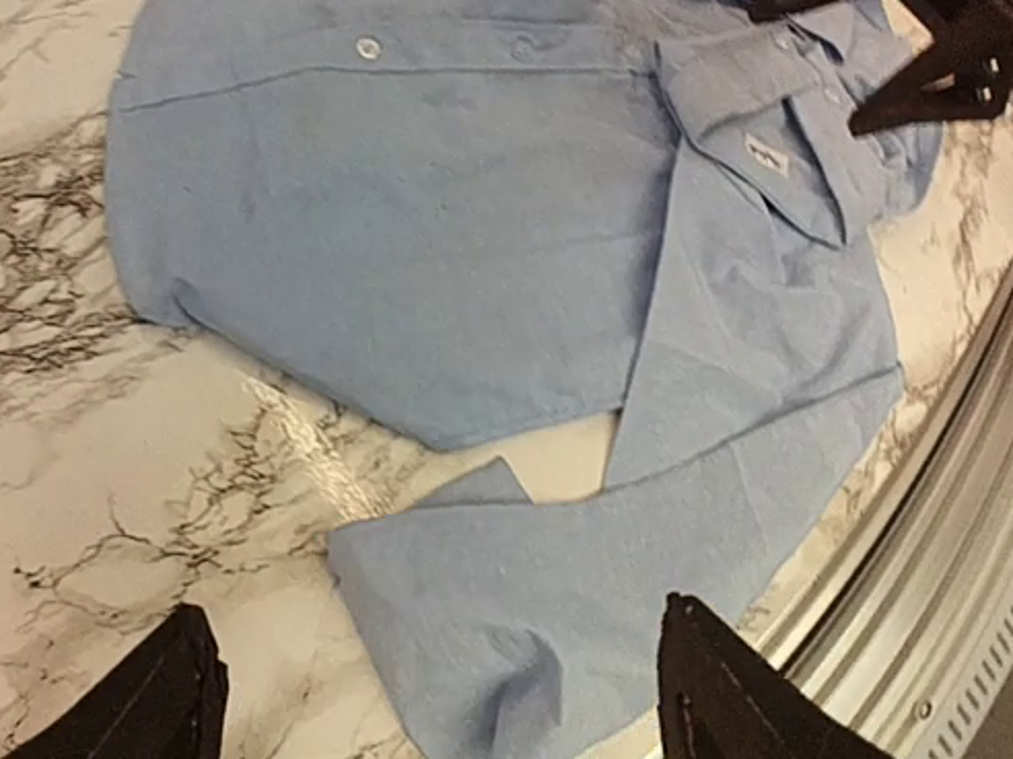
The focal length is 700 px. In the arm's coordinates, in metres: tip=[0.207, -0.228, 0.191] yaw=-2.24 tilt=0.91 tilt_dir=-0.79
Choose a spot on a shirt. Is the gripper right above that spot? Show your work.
Shirt: at (398, 206)
Spot straight below the gripper: (375, 623)
Offset right in the picture ≈ 0.010 m
Offset up in the picture ≈ 0.197 m
Picture right, in the arm's axes = (cos(yaw), sin(yaw)) = (cos(-2.24), sin(-2.24)) = (-0.620, -0.784)
Picture up, in the arm's axes = (-sin(yaw), cos(yaw)) = (0.784, -0.620)
Move = offset right × picture right + offset up × picture up = 0.010 × (-0.620, -0.784) + 0.197 × (0.784, -0.620) = (0.148, -0.130) m
Target = tip + move = (0.207, -0.228) + (0.148, -0.130) = (0.355, -0.358) m
Distance to move = √(0.148² + (-0.130)²) = 0.197 m
Lined up (within 0.02 m)? 0.197 ≥ 0.02, so no
